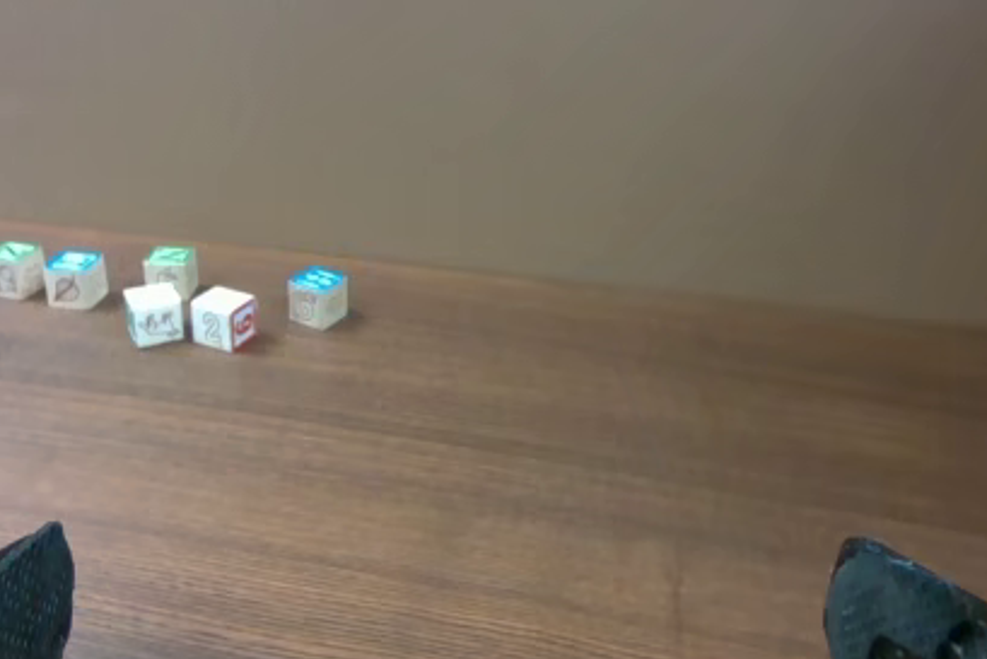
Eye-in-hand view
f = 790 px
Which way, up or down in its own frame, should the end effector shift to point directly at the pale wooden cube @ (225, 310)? down
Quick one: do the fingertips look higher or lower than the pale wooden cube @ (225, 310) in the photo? lower
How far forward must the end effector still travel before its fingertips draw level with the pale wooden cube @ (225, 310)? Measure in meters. 0.373m
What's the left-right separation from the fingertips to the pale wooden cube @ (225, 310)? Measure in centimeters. left: 14.6cm
